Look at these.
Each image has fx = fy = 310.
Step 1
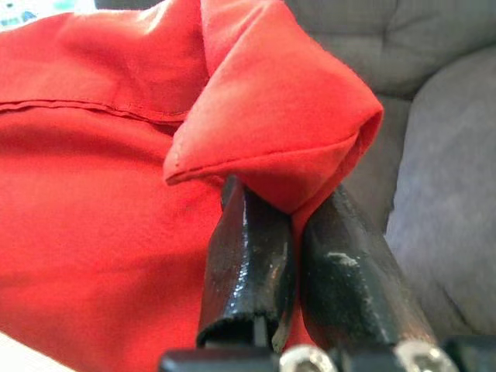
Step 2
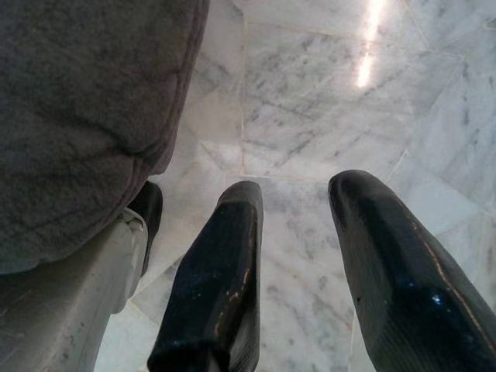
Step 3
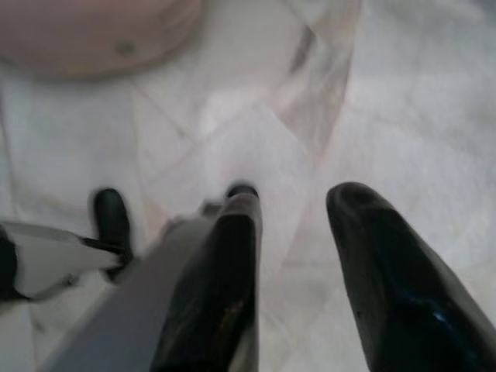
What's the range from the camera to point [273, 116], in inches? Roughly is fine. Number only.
24
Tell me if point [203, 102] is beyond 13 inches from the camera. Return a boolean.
True
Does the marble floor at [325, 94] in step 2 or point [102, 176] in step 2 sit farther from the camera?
marble floor at [325, 94] in step 2
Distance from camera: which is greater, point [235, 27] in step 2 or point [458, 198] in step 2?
point [458, 198] in step 2
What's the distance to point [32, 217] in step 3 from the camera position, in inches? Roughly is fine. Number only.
25
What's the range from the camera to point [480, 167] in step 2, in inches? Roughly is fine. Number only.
29
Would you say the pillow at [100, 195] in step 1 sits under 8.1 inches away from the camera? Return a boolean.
True
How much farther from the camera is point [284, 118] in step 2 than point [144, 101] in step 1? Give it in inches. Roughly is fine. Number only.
21
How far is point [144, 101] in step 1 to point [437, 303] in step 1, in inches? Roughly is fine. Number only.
12
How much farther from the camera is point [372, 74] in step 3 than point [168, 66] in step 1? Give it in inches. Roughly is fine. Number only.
20
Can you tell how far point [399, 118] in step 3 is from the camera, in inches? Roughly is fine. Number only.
24
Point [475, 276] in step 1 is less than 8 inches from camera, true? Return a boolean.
False
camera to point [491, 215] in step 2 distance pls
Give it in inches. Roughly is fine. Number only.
29
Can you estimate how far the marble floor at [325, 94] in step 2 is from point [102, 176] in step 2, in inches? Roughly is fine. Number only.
24
